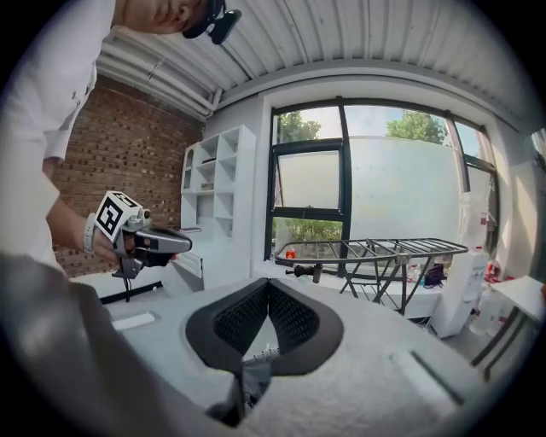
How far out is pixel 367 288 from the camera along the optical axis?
959 millimetres

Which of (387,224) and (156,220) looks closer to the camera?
(387,224)

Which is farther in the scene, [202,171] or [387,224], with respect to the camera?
[202,171]

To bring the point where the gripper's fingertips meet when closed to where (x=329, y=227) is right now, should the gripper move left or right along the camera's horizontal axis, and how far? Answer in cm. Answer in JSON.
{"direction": "right", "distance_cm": 71.9}

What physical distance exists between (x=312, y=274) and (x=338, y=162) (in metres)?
1.31

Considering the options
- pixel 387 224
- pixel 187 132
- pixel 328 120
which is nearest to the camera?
pixel 387 224

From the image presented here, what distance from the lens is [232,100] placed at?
1.50 metres

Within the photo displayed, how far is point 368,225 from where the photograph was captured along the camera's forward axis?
1.21 m

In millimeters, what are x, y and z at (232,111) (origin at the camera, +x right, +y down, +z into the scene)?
(-542, -1578, 1584)

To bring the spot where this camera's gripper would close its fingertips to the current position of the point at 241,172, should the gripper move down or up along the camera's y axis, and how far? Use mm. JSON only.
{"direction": "up", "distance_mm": 458}

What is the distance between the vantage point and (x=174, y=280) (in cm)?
110.7

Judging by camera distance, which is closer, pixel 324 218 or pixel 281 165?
pixel 324 218

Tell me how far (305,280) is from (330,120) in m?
1.90

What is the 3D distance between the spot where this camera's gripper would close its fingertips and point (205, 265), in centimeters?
87.7

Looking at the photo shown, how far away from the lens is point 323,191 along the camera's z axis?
1.51 m

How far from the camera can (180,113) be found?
1.39m

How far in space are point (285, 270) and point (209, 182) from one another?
146.4 cm

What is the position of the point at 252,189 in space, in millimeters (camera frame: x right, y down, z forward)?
(-166, -290, 1329)

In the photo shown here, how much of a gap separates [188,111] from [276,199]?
76.46 inches

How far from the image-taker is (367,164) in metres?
1.19

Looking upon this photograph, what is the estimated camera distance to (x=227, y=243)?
1.14 metres

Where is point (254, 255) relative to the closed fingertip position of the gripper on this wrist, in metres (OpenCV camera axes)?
(-0.153, 0.387, 1.316)

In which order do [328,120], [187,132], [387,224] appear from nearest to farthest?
[387,224] < [328,120] < [187,132]

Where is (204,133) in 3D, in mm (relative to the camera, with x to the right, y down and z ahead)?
(-1105, -1428, 1862)

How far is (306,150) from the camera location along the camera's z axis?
144.0 centimetres

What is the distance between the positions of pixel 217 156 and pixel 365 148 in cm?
164.8

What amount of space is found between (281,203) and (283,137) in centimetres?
92.7
